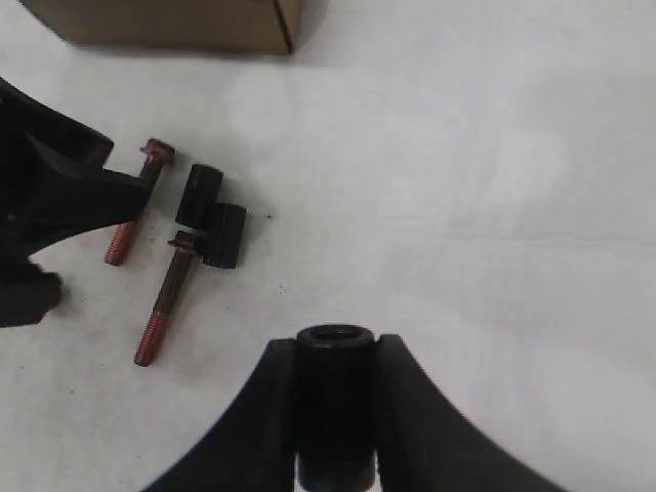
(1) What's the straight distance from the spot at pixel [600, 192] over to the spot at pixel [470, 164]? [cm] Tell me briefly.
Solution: Going straight from the spot at pixel [600, 192] to the spot at pixel [470, 164] covers 6.5 cm.
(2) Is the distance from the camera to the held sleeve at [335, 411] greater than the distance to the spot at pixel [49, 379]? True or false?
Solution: false
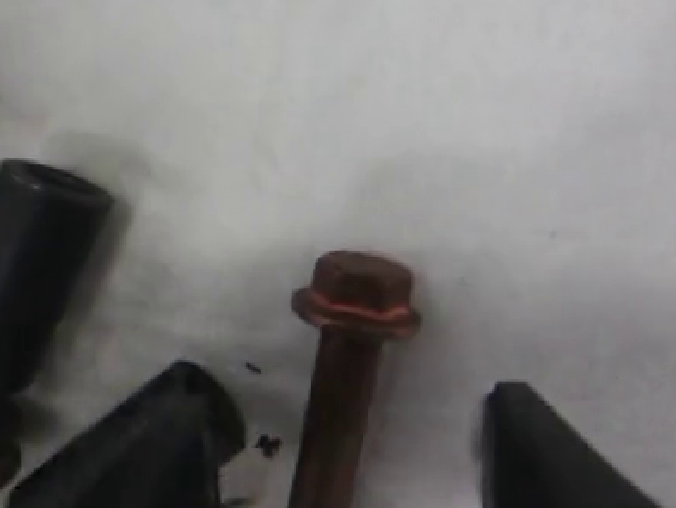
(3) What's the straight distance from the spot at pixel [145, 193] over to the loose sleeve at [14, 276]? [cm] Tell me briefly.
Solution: Going straight from the spot at pixel [145, 193] to the loose sleeve at [14, 276] covers 2.5 cm.
